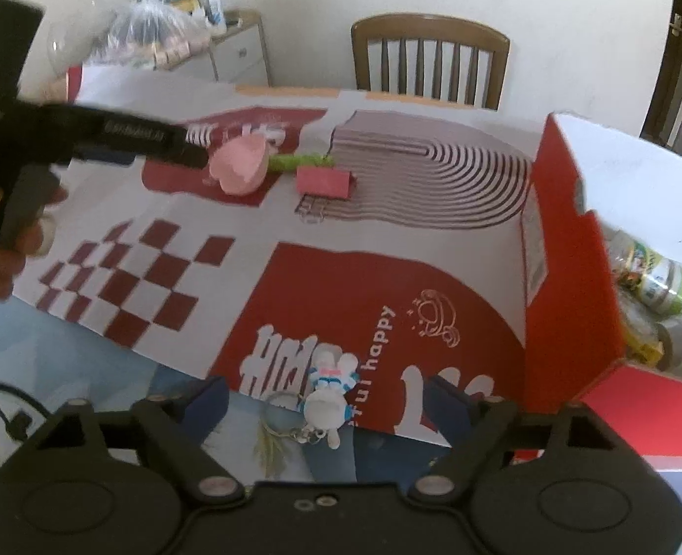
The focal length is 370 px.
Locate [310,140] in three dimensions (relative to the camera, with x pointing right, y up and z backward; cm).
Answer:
(-3.3, 15.2, -38.9)

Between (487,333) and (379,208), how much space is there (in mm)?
144

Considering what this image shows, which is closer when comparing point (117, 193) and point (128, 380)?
point (128, 380)

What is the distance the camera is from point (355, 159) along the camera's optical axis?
14.42 inches

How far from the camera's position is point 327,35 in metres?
0.982

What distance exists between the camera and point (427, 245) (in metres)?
0.287

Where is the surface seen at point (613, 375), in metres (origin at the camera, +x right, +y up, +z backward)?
(0.104, -0.035, -0.108)

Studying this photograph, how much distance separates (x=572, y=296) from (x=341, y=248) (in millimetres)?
178

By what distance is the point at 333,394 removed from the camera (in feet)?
0.647

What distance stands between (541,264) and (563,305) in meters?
0.059

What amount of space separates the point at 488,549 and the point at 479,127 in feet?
1.534

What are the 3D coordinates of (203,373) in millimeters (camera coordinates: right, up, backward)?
(-91, -64, -227)

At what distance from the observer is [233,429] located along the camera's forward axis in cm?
20.4

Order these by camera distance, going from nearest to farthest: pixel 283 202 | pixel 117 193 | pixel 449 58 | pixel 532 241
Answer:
pixel 532 241, pixel 283 202, pixel 117 193, pixel 449 58

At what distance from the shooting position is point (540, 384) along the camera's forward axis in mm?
180

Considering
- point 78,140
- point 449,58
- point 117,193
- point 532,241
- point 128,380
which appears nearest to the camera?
point 78,140

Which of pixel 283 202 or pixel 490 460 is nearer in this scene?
pixel 490 460

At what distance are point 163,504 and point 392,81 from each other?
46.83 inches

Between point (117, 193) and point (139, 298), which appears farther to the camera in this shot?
point (117, 193)

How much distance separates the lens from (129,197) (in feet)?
1.214

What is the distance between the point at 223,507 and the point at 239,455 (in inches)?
6.49

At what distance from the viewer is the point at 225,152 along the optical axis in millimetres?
356

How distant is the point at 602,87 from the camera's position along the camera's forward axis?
811mm
